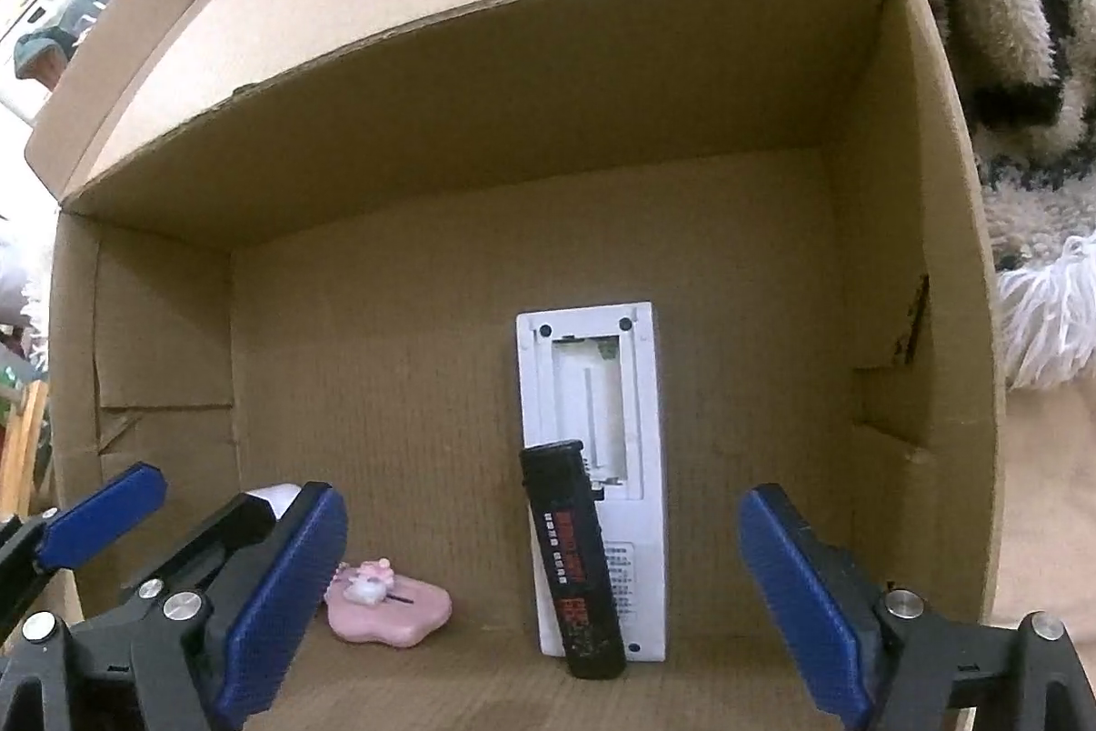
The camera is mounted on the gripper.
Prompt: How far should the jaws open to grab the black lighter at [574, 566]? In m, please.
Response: roughly 0.019 meters

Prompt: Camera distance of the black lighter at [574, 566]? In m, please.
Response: Around 0.159 meters.

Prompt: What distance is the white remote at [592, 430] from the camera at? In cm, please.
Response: 17.5 centimeters, roughly.

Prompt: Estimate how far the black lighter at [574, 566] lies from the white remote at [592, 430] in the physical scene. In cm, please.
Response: My estimate is 4.3 centimeters.

